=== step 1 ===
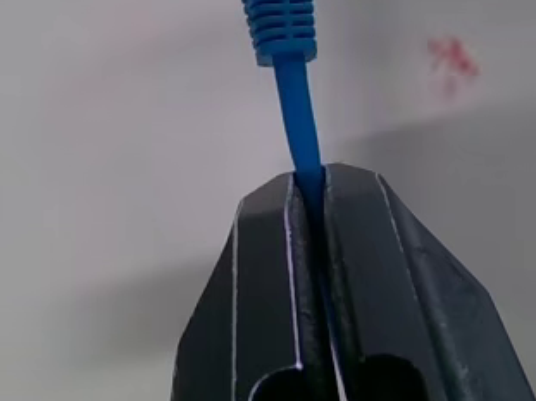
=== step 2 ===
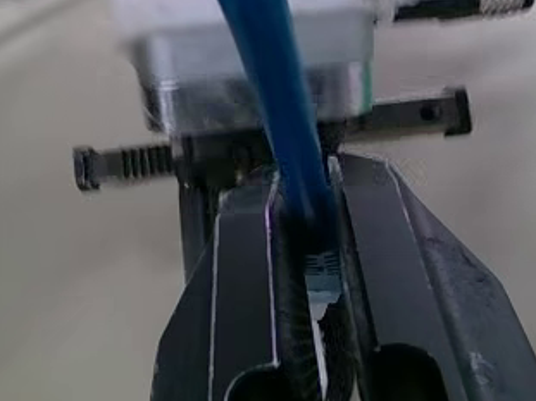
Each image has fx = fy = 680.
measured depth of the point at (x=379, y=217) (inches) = 3
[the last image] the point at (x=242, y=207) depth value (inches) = 3
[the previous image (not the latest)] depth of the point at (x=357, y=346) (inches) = 3
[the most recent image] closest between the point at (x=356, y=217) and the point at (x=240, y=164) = point at (x=356, y=217)
